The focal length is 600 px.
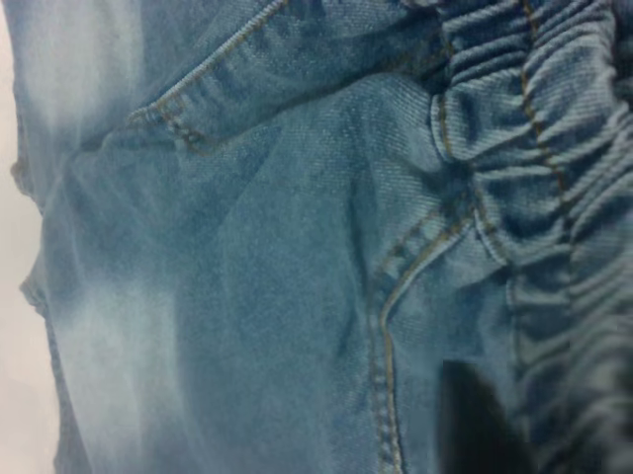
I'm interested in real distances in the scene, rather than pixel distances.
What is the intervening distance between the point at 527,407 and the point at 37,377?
575mm

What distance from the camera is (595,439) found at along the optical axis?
0.12 meters

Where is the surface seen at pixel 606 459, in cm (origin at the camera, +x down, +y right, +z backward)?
(4.2, 5.7, -11.7)

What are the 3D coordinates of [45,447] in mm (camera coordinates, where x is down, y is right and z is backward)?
(199, -258, -589)

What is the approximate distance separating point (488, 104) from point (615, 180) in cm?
3.7

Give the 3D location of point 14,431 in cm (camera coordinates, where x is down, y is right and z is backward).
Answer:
(20.8, -32.7, -66.9)

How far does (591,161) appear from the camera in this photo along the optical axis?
145mm

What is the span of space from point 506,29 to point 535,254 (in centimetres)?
6.1

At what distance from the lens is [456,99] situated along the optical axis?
0.539 feet

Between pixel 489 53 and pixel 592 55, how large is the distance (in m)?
0.03

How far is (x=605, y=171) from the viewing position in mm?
144

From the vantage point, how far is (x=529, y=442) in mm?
92

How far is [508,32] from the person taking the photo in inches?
6.31

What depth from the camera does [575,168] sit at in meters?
0.15

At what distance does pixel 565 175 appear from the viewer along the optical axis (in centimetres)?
15.0

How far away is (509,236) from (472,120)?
0.112 feet

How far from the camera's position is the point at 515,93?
154 mm
